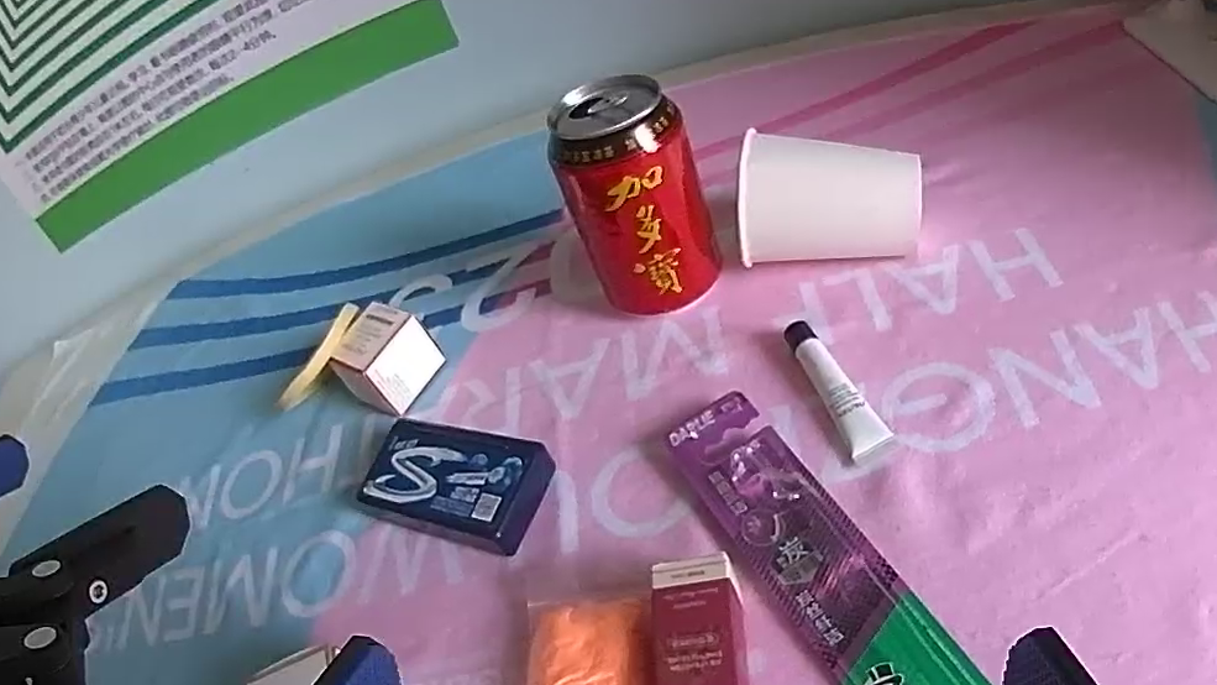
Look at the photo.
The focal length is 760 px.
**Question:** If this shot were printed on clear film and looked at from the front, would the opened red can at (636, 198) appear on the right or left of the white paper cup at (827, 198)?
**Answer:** left

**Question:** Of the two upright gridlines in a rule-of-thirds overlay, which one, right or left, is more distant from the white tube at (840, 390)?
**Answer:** left

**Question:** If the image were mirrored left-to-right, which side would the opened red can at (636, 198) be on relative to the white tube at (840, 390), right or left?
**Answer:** right

